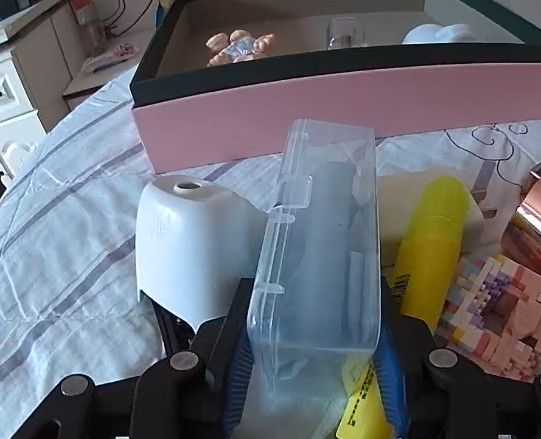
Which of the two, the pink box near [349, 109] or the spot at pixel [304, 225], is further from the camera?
The pink box near [349, 109]
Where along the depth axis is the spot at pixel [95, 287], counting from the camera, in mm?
161 mm
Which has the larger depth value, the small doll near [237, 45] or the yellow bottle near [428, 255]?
The small doll
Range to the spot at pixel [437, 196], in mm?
128 mm
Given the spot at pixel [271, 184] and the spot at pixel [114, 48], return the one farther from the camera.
The spot at pixel [114, 48]
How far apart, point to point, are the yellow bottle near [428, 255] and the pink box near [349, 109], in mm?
110 mm
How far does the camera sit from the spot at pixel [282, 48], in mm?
306 mm
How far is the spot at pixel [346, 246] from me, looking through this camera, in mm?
97 mm
